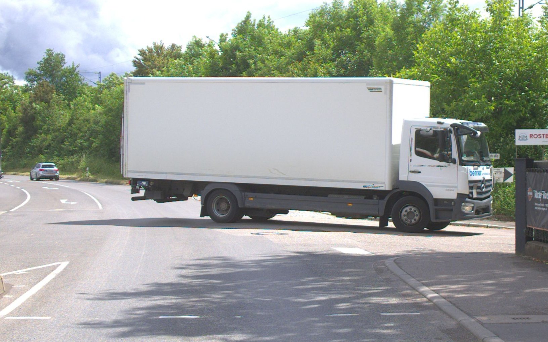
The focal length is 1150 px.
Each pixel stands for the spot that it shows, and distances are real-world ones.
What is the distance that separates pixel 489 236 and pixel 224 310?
15590mm

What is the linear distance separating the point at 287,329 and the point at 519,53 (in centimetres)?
2702

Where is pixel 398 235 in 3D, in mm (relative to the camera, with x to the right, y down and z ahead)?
(2706, 1388, 24958)

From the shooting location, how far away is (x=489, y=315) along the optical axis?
10699 mm

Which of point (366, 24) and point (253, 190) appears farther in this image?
point (366, 24)

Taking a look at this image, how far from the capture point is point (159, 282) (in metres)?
14.2

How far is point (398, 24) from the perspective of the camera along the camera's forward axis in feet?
162

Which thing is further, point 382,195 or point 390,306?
point 382,195

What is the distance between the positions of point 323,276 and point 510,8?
22.0 metres

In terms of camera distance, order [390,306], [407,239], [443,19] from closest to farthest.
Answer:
1. [390,306]
2. [407,239]
3. [443,19]

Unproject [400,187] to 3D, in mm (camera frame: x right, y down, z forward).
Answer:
(2840, 365, 25757)

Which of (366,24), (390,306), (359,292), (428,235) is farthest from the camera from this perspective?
(366,24)

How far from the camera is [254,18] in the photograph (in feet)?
208

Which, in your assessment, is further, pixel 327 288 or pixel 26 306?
pixel 327 288

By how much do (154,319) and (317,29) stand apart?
150 feet

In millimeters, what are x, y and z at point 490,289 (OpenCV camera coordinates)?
(2399, 1304, 12712)

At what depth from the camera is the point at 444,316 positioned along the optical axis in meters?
11.0

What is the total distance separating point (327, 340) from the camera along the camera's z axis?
965 cm

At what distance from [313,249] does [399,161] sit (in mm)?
7013

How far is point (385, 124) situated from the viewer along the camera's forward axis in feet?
85.0

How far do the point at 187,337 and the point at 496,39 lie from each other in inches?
1095

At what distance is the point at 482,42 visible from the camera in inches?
1368

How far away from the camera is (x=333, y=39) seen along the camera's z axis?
4983 cm
